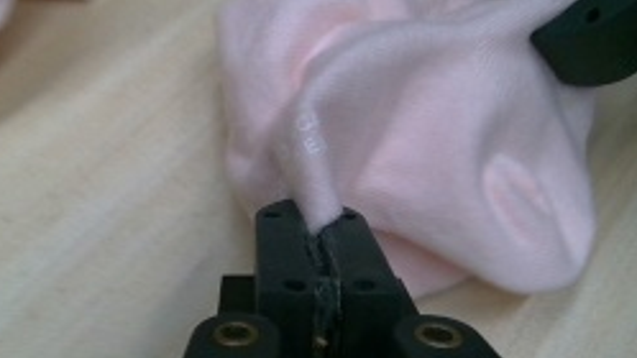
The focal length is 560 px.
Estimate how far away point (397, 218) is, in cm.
10.4
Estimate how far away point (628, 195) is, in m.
0.146
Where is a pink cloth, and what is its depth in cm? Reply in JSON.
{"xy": [408, 118], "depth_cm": 10.4}
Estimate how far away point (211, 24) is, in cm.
16.0
